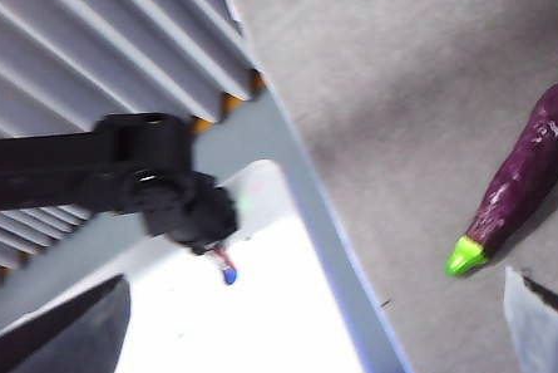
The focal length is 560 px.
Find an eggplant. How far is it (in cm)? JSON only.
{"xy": [531, 170], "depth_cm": 39.6}
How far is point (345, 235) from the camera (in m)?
0.48
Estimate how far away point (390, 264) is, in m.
0.45
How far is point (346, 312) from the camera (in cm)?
45.5
